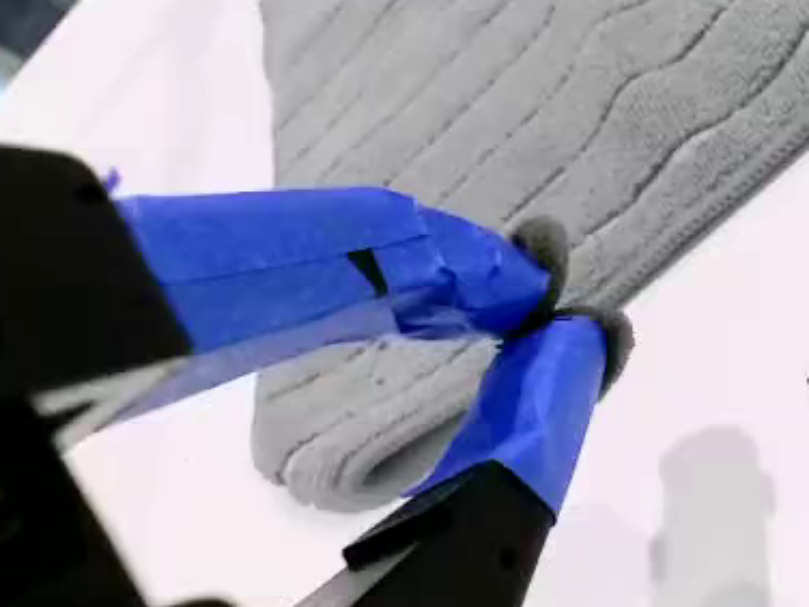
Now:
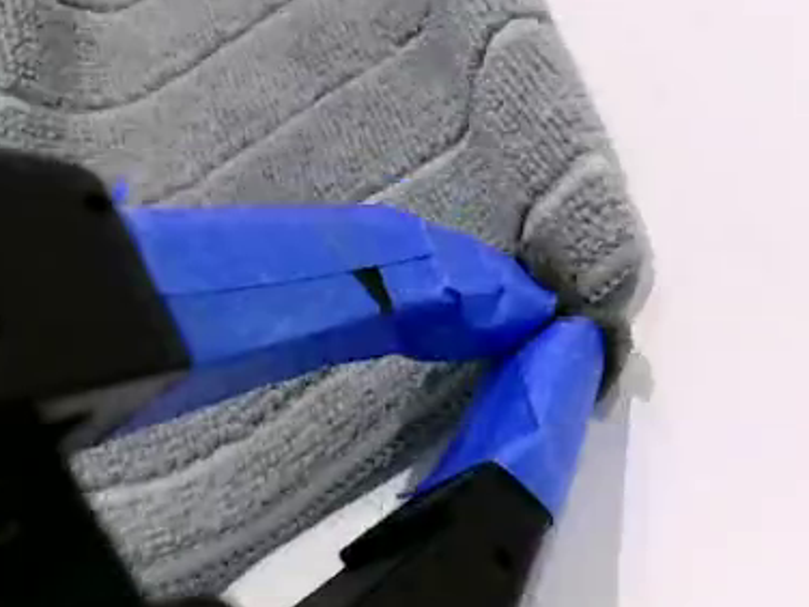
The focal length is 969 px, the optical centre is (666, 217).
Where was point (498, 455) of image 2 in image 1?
on the gripper
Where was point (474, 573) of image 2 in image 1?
on the gripper
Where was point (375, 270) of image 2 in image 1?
on the gripper
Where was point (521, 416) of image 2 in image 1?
on the gripper
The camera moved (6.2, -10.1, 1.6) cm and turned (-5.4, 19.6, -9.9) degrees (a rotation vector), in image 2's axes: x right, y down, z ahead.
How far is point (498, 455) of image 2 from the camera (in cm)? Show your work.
In image 1: it moves with the camera, so can't triangulate
Estimated depth ≈ 10.4 cm
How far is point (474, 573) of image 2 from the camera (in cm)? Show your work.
In image 1: it moves with the camera, so can't triangulate
Estimated depth ≈ 8.9 cm
